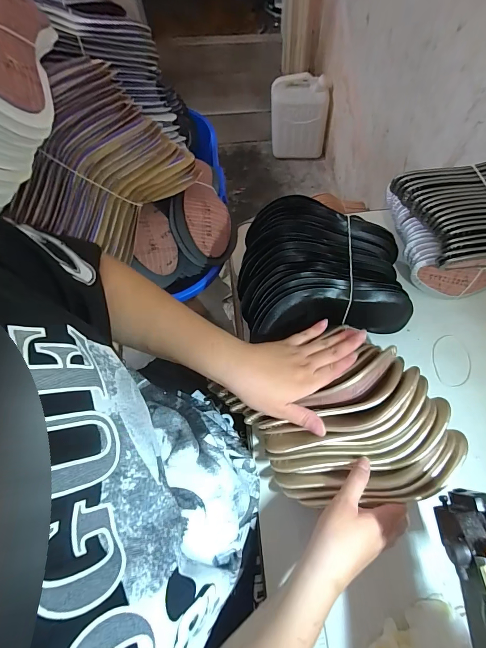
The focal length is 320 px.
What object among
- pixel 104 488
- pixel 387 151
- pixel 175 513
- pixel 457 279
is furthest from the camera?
pixel 387 151

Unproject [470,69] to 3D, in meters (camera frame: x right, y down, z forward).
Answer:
(0.450, -0.495, 0.575)

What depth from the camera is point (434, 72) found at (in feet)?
2.257

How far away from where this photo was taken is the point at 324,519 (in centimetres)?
31.6

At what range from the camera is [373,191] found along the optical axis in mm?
1169

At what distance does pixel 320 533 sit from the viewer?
30.5cm

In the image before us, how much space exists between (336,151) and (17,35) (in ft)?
4.437

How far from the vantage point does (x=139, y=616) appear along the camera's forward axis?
0.185 m

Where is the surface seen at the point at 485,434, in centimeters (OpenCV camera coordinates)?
(34.8, 15.8, 39.8)

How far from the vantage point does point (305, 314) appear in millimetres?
464

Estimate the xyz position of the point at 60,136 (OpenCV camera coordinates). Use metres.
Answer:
(-0.218, -0.230, 0.439)

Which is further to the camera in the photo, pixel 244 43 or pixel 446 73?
pixel 244 43

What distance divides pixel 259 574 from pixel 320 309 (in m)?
0.374

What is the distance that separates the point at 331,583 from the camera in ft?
0.912

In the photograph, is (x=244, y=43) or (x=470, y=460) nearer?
(x=470, y=460)

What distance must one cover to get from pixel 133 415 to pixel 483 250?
45.6cm

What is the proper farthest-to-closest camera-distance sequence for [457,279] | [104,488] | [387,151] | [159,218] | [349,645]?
[387,151], [159,218], [457,279], [349,645], [104,488]

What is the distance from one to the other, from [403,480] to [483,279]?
1.119 feet

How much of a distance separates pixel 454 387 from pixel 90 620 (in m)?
0.475

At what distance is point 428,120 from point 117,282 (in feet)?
2.643

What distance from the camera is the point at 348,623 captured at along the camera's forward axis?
1.160 ft

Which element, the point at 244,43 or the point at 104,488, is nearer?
the point at 104,488

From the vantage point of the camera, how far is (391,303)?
1.402 ft
